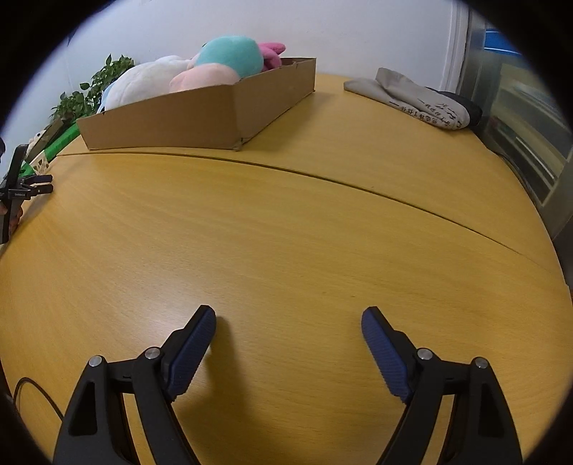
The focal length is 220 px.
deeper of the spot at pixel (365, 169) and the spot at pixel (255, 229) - The spot at pixel (365, 169).
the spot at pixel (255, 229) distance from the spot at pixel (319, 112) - 296 mm.
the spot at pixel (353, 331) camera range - 121 mm.
